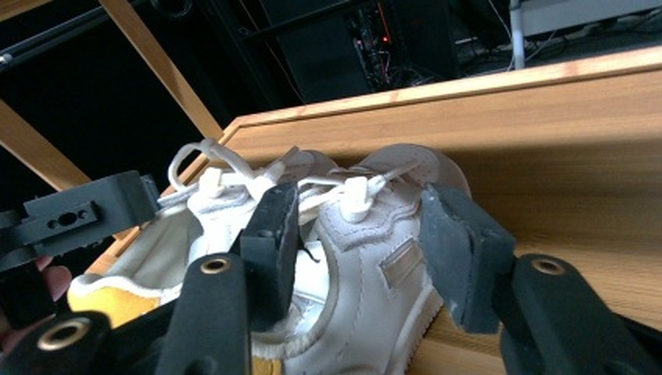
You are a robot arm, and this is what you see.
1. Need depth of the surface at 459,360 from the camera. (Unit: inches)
It's 4.8 in away.
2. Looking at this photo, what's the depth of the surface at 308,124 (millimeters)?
Its depth is about 325 mm.
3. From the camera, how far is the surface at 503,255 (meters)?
Estimated at 0.069 m.
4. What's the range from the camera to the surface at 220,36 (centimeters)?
Roughly 133.4 cm.
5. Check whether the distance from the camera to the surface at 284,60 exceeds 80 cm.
yes
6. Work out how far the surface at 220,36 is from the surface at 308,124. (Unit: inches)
About 47.7 in apart.
